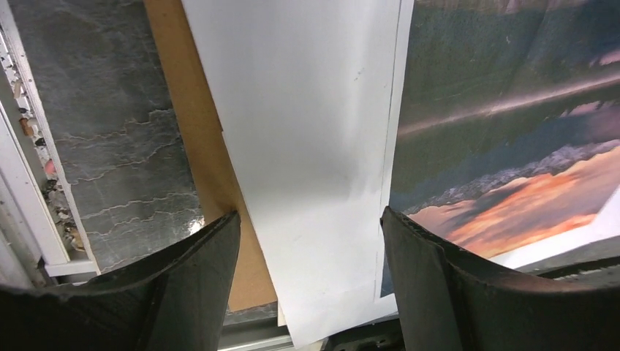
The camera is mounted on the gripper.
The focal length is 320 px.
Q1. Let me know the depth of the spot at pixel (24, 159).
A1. 12.2 cm

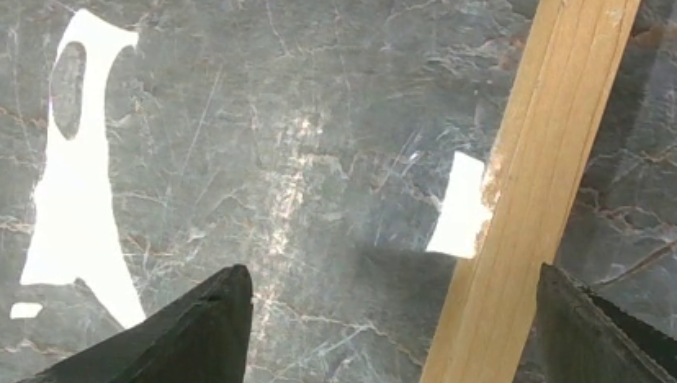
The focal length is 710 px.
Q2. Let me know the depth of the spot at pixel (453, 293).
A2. 17.0 cm

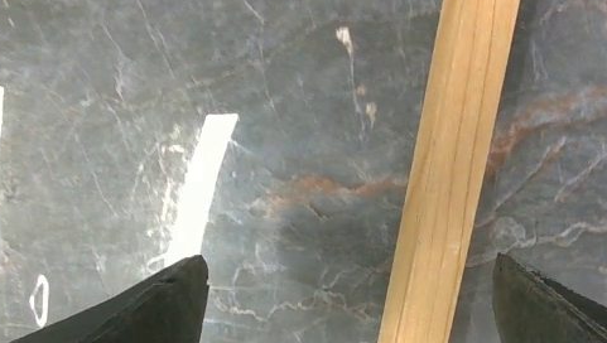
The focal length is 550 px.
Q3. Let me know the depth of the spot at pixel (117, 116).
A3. 19.3 cm

